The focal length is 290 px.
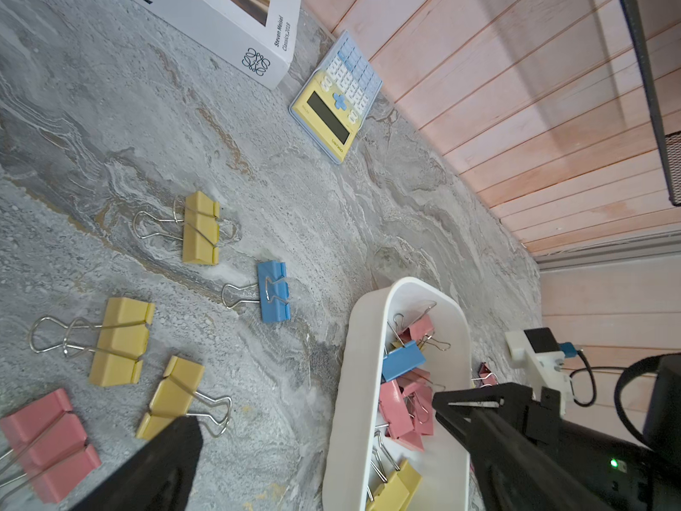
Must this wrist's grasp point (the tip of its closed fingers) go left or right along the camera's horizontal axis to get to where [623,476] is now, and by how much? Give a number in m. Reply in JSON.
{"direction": "right", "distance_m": 0.208}

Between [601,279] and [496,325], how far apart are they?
37.3cm

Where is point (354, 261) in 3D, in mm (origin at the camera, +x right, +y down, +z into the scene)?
(16, 7, 336)

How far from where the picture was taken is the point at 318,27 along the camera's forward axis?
0.359m

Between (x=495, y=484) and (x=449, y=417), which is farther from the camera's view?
(x=449, y=417)

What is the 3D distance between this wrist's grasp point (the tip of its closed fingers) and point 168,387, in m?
0.155

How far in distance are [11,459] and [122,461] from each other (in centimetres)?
5.2

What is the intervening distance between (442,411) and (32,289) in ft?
1.095

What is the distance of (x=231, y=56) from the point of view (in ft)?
0.867

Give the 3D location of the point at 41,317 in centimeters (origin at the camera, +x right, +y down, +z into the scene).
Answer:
(-17.6, 3.4, 16.4)

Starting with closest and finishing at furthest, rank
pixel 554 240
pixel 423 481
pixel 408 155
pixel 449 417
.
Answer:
pixel 449 417
pixel 423 481
pixel 408 155
pixel 554 240

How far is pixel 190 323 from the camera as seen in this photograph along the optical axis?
21.5 cm

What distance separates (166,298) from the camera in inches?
8.18

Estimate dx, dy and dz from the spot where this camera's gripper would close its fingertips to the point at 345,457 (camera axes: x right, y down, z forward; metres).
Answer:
(0.006, 0.110, 0.148)

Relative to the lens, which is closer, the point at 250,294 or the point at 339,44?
the point at 250,294

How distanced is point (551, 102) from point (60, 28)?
22.24 inches

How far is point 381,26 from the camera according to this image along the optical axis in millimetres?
389

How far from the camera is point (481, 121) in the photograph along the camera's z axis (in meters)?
0.482

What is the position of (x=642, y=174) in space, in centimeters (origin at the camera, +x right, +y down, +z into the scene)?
(52.6, -13.2, 51.3)

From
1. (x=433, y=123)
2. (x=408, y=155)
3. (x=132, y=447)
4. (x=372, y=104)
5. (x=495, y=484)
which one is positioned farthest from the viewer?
(x=433, y=123)

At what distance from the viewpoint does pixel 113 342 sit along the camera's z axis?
6.66 inches

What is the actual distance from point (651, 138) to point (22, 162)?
0.741 metres

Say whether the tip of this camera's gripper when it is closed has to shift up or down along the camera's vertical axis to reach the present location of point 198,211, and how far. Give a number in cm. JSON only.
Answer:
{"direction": "up", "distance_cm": 8.3}

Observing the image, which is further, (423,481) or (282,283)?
(423,481)

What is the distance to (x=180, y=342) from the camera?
8.24 inches

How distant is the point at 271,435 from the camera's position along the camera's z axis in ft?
0.791

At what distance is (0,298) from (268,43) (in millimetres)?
256
